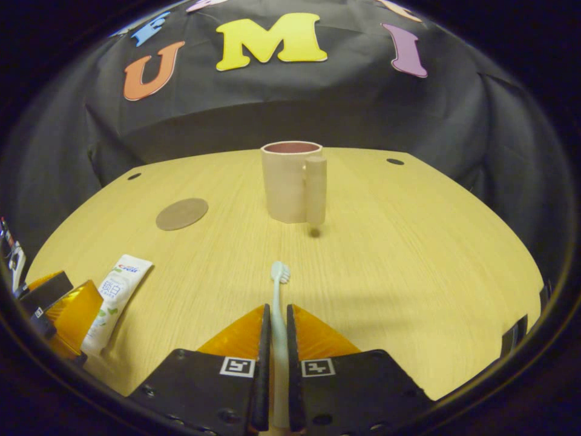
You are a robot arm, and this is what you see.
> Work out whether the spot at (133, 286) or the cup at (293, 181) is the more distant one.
cup at (293, 181)
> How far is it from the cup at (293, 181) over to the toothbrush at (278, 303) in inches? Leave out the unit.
6.1
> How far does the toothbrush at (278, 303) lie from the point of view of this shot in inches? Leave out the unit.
5.9
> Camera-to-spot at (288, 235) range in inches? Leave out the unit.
9.5
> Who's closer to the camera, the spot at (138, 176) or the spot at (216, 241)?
spot at (216, 241)
